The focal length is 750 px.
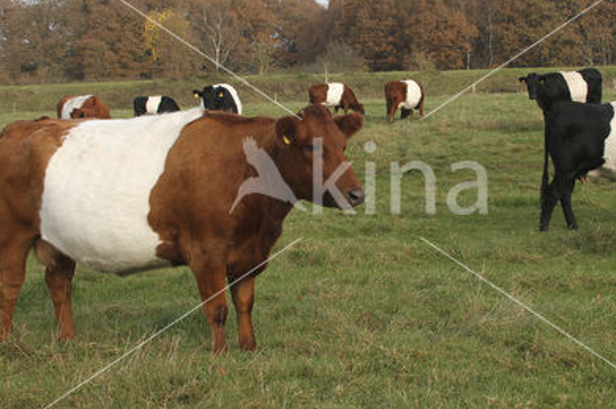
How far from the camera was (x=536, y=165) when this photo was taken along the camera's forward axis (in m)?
17.2

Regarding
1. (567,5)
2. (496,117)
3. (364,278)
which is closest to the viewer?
(364,278)

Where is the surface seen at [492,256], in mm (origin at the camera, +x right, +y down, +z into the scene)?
(2329, 660, 9338)

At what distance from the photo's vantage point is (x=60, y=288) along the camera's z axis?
669cm

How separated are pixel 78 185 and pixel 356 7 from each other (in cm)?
5948

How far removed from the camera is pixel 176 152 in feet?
19.7

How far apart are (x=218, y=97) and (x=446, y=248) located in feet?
61.7

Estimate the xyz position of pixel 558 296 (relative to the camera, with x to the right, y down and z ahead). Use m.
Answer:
(2.49, 0.91, 7.30)

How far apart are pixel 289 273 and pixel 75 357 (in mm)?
3559

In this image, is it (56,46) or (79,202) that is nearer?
(79,202)

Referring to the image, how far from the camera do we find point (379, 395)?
4.82 meters

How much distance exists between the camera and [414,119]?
2687 cm

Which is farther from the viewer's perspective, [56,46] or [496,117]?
[56,46]

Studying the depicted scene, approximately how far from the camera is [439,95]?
42.3 m

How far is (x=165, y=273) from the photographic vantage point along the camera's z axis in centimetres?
941

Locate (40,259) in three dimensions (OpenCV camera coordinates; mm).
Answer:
(-2316, 476, 6698)

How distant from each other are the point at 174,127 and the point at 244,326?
171 cm

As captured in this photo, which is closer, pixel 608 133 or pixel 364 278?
pixel 364 278

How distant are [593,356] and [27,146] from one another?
4.85 m

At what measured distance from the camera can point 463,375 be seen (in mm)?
5175

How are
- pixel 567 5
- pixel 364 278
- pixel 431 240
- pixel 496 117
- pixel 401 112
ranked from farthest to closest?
1. pixel 567 5
2. pixel 401 112
3. pixel 496 117
4. pixel 431 240
5. pixel 364 278

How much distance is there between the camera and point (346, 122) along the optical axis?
20.8 ft

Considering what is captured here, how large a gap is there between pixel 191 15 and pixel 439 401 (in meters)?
62.4
